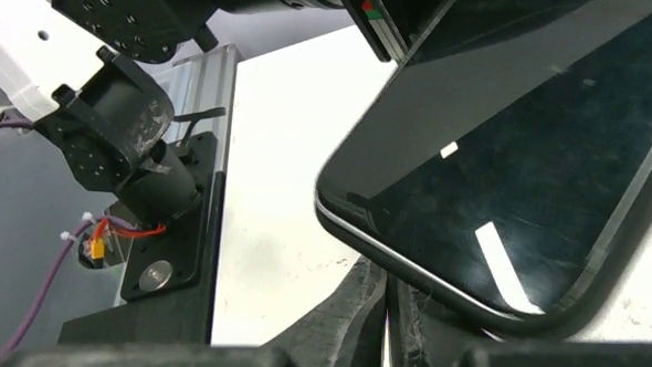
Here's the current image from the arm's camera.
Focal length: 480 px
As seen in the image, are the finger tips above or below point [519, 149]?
below
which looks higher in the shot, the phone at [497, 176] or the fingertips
the phone at [497, 176]
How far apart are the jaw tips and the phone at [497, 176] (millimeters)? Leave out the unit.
64
